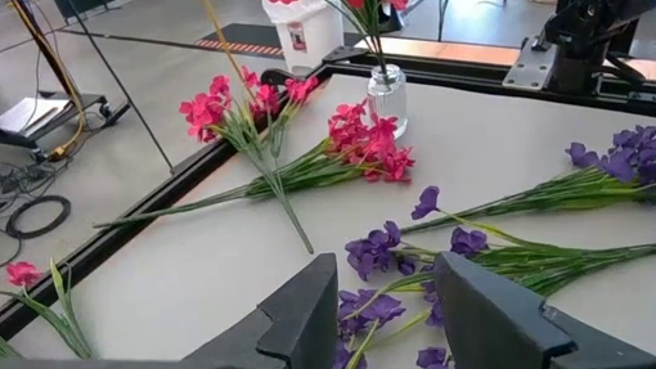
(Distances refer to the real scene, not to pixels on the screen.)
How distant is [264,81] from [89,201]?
5.929ft

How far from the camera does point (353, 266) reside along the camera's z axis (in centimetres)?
36.2

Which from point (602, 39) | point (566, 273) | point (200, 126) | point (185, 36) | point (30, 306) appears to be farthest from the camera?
point (185, 36)

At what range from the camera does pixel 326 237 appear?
41.3 centimetres

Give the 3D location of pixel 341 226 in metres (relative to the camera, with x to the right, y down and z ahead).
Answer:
(0.014, 0.043, 0.421)

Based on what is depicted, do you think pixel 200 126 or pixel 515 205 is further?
pixel 200 126

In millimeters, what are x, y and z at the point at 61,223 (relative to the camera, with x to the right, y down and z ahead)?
(-1245, 181, 1976)

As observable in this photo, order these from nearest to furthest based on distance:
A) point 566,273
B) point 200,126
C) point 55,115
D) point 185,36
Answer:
point 566,273
point 200,126
point 55,115
point 185,36

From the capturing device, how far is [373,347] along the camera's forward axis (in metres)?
0.311

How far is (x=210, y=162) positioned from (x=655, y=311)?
18.69 inches

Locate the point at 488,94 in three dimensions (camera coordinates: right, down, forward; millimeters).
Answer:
(222, -125, 574)

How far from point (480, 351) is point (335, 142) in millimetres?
421

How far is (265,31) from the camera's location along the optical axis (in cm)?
351.3

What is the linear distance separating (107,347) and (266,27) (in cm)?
354.7

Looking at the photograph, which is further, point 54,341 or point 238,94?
point 238,94

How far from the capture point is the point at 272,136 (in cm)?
54.5

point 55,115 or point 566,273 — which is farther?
point 55,115

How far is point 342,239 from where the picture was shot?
1.332ft

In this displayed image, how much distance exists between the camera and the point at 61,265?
1.370 ft

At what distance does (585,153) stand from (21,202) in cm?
253.8

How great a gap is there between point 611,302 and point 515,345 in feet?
1.039

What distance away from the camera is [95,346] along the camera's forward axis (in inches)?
14.01

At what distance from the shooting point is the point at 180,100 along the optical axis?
281.1 centimetres
